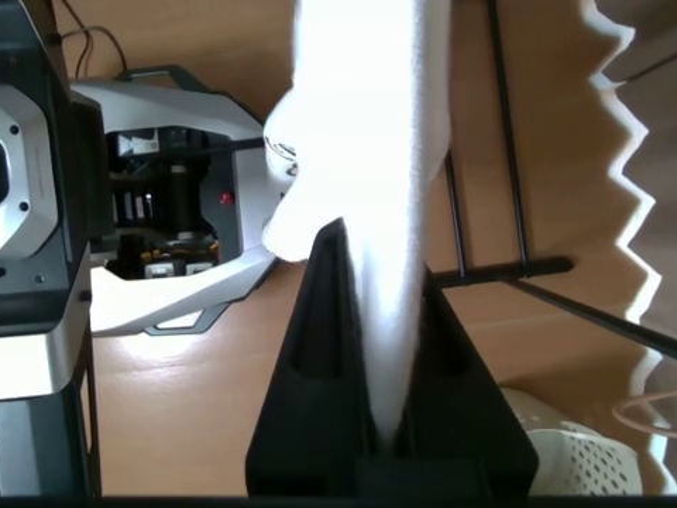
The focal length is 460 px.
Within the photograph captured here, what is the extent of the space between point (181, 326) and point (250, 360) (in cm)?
31.2

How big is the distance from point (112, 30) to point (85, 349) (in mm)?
1088

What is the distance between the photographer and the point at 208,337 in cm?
129.0

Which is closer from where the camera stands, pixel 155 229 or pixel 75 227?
pixel 75 227

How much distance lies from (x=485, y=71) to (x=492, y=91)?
0.169 ft

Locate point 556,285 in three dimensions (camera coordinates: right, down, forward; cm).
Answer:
(56.7, 8.3, 118.3)

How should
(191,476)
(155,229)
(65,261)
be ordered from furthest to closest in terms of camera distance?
(191,476)
(155,229)
(65,261)

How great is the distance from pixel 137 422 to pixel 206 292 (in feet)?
2.072

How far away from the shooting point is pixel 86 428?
0.384 metres

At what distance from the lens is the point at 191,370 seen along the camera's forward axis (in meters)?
1.309

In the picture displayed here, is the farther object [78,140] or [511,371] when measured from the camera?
[511,371]

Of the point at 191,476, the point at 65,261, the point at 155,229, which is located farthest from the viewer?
the point at 191,476

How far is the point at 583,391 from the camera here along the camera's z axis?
48.29 inches

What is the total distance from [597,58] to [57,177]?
119.8 centimetres

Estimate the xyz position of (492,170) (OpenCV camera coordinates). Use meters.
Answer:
(0.394, -0.213, 1.159)

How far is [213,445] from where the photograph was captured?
1338 mm

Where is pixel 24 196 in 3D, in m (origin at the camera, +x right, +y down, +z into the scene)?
(-0.249, -0.045, 0.348)

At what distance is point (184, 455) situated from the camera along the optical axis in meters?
1.347

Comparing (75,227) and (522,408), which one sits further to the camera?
(522,408)

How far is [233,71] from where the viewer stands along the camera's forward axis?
116.7 cm

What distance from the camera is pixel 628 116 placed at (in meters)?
1.112

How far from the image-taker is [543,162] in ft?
3.751

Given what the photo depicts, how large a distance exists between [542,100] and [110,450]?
1.562 meters
